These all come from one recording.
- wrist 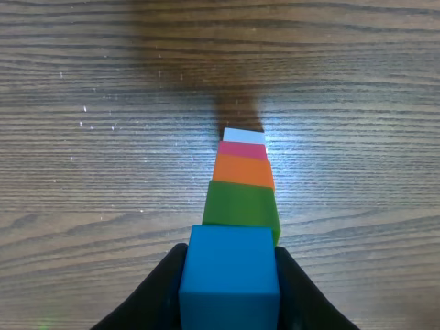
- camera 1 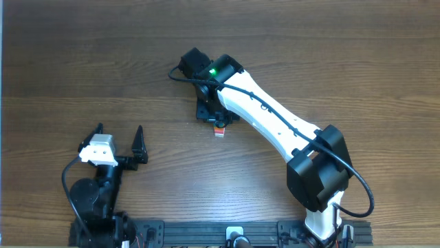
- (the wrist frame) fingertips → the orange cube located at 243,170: 4.1 cm
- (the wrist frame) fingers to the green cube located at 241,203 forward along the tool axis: 1.5 cm
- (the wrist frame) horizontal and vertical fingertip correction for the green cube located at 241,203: 0.4 cm right / 1.3 cm up
